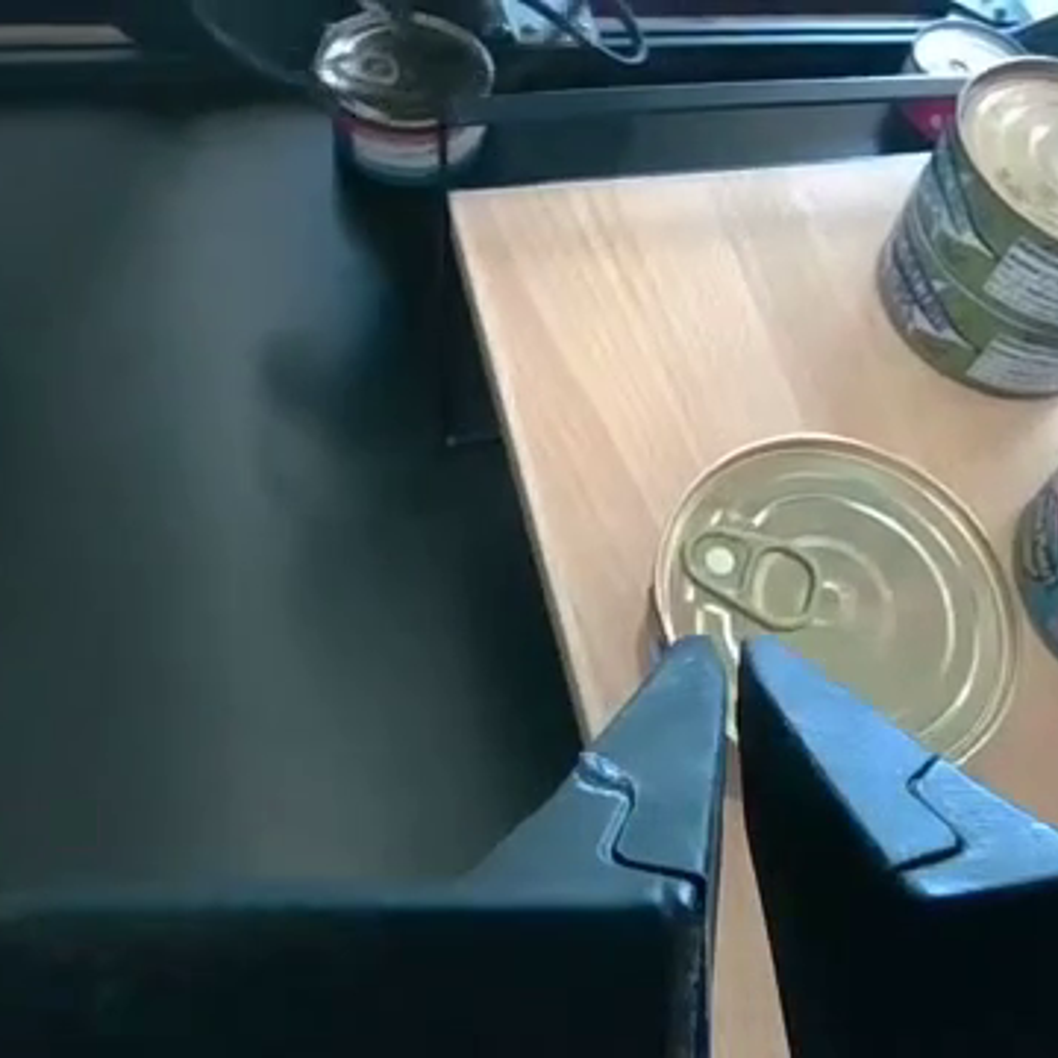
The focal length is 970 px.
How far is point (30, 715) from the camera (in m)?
0.348
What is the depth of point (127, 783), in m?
0.343
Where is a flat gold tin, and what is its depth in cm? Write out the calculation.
Pixel: (841, 598)
Endpoints: (681, 502), (1012, 647)
Size in pixels = √((1012 − 681)² + (647 − 502)²) = 361 px
Physical size ≈ 8.6 cm
Depth = focal length × physical size ÷ size in pixels = 970 × 8.6 ÷ 361 = 23.1 cm
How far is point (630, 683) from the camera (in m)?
0.247
